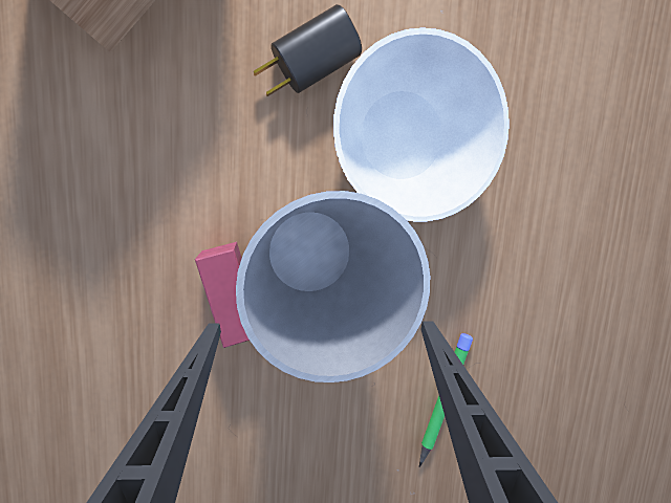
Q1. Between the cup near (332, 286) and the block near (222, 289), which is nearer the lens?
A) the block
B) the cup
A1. A

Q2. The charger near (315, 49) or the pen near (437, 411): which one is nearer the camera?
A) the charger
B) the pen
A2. A

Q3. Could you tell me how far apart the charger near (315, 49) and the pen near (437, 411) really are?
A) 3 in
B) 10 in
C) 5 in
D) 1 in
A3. B

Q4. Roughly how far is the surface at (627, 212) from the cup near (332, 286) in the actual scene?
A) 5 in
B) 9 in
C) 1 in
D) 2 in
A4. B

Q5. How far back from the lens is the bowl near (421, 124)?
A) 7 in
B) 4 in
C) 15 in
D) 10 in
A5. D

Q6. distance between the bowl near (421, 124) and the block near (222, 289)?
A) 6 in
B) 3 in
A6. A

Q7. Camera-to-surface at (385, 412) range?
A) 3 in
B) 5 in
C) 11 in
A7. C

